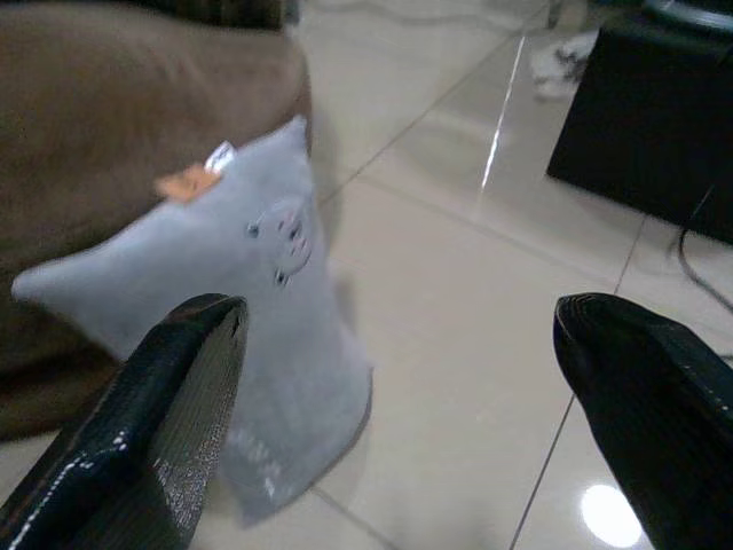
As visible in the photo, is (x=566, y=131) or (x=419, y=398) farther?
(x=566, y=131)

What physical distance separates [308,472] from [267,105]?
0.433 m

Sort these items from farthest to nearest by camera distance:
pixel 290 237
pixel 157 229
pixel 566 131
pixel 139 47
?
pixel 566 131 → pixel 139 47 → pixel 290 237 → pixel 157 229

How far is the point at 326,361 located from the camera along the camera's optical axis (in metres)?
0.529

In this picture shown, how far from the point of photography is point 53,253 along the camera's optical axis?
0.396 meters

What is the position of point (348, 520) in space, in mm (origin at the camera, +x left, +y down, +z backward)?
(21, 307, -569)

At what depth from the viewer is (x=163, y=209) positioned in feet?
1.213

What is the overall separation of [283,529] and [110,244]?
1.335ft

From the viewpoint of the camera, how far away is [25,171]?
39.8cm

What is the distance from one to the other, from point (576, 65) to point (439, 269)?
0.757 meters

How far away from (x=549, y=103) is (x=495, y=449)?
89.4 cm

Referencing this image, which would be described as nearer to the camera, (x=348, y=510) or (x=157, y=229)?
(x=157, y=229)

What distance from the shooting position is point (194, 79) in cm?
49.5

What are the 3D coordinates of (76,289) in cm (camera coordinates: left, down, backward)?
(20.6, 1.4, -33.0)

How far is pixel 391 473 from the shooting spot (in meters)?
0.603

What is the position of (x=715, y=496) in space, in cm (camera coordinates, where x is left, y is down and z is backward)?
(-4.7, 3.0, -6.2)

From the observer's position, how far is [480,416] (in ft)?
2.134

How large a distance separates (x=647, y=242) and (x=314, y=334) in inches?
27.07

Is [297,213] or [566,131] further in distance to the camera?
[566,131]

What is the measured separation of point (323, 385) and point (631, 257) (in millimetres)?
624

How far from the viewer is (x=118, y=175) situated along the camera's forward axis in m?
0.412

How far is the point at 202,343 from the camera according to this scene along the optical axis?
7.3 cm

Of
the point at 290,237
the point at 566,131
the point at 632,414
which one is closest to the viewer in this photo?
the point at 632,414
